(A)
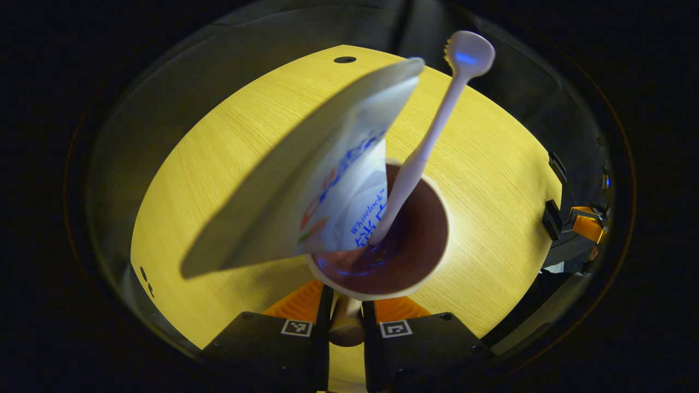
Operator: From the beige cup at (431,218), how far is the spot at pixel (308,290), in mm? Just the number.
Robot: 101
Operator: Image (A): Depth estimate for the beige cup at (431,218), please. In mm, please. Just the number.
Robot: 97
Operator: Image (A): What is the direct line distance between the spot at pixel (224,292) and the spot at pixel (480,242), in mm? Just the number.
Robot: 354
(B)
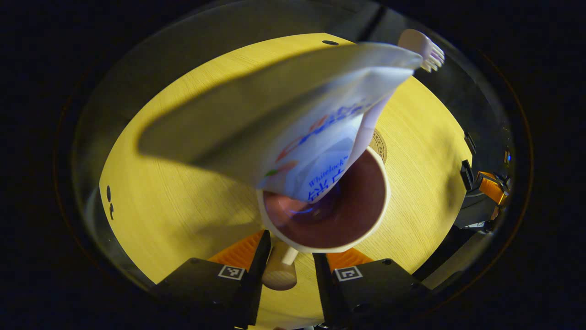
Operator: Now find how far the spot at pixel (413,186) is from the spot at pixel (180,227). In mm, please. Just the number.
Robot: 371
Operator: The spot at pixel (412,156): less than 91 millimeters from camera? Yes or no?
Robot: no
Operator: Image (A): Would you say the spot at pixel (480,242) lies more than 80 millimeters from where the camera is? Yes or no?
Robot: yes
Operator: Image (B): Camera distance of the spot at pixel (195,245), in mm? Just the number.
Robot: 154
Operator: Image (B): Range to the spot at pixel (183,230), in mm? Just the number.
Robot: 160
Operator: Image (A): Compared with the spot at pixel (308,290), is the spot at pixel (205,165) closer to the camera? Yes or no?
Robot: no
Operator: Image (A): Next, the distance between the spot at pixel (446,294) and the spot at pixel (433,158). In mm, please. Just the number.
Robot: 194
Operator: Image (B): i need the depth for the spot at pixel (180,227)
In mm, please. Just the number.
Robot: 161
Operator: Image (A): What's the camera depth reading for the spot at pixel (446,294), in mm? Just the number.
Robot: 155
